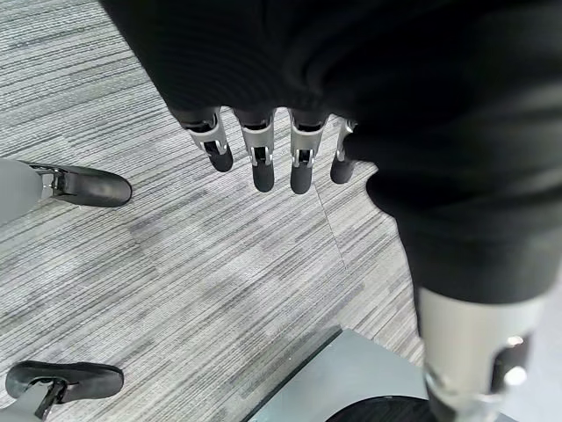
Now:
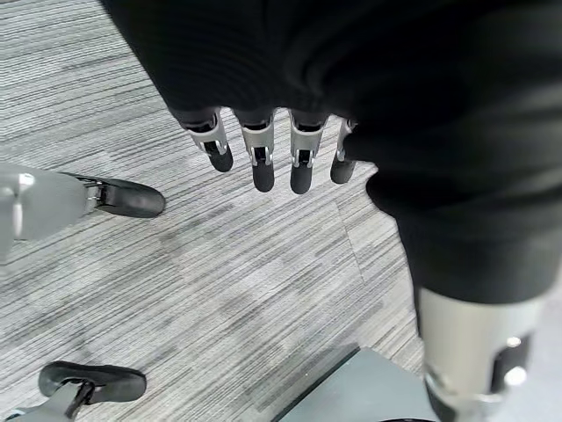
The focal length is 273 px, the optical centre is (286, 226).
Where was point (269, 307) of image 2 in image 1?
[249, 294]
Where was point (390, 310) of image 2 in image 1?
[371, 292]
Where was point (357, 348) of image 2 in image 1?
[340, 330]
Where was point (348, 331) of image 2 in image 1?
[330, 314]
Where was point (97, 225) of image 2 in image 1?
[57, 216]
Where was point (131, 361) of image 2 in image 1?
[105, 357]
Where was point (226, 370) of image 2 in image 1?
[207, 360]
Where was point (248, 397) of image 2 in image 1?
[232, 385]
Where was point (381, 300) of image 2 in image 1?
[362, 282]
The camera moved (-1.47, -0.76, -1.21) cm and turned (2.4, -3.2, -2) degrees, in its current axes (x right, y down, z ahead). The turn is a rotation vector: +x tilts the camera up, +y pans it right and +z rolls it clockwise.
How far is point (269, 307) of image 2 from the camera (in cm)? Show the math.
Same point in image 1: (249, 294)
Lens distortion: small
Without the rotation = (249, 294) rotated by (-2.4, 3.2, 2) degrees = (262, 305)
Parallax in x = 262 - 269 = -7 px, too small to triangulate
Estimated depth ~ 64.1 cm
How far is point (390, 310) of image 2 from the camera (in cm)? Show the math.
Same point in image 1: (371, 292)
Lens distortion: small
Without the rotation = (371, 292) rotated by (-2.4, 3.2, 2) degrees = (386, 309)
Parallax in x = 386 - 390 = -4 px, too small to triangulate
Estimated depth ~ 85.7 cm
